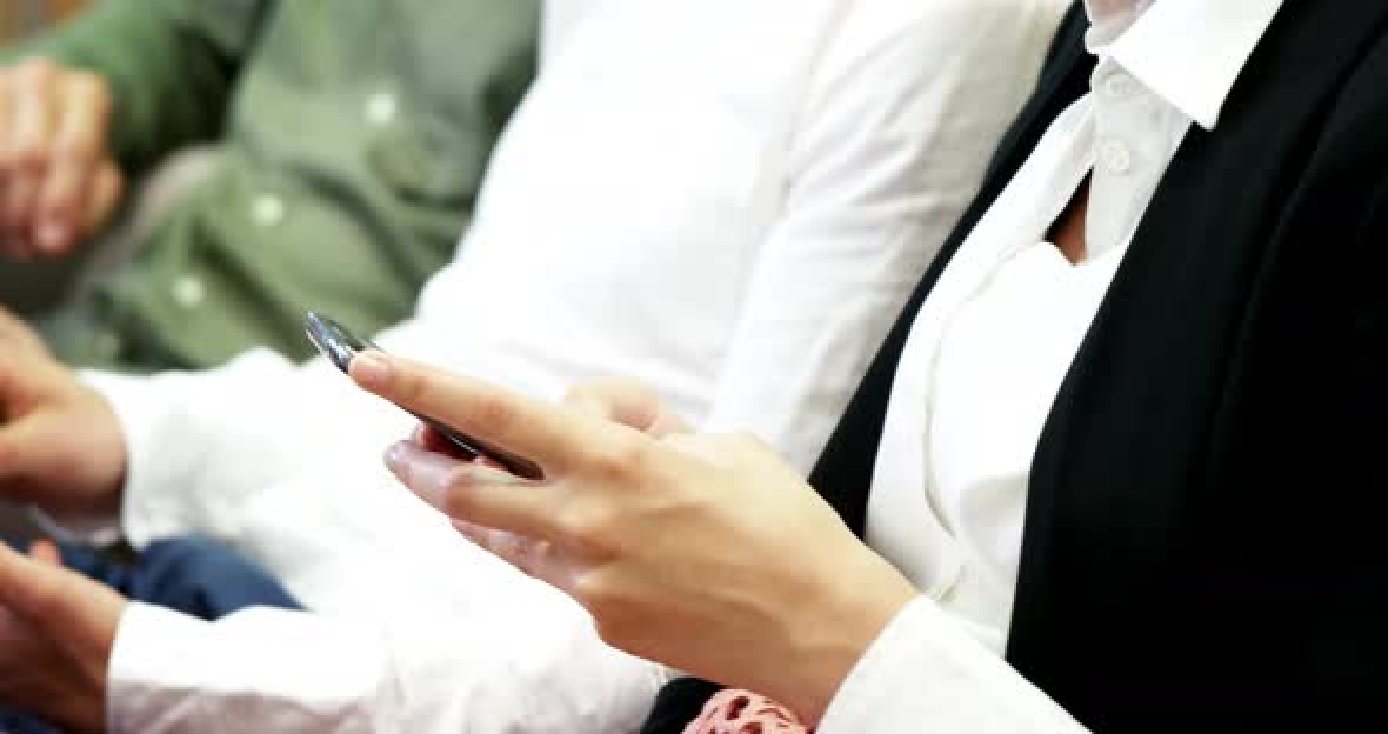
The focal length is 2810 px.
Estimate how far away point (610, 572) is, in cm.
80.4
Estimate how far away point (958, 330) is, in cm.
92.7
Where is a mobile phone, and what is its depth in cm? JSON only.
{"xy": [464, 443], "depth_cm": 82.5}
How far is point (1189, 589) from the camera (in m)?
0.836
